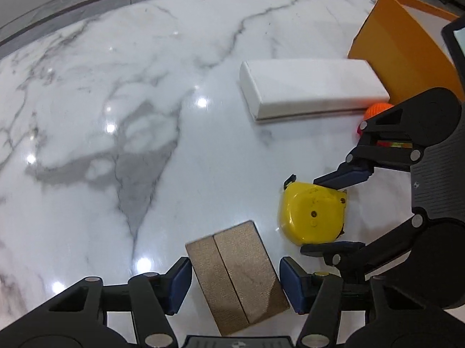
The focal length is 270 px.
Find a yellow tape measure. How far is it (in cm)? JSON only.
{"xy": [309, 213], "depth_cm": 19.7}
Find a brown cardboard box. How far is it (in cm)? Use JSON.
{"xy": [238, 276], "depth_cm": 13.2}
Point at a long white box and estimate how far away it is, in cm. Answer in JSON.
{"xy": [309, 86], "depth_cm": 22.5}
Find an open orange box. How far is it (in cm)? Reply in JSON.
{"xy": [401, 43], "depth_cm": 20.4}
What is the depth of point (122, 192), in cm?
20.3
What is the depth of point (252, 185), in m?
0.217
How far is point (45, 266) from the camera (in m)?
0.176
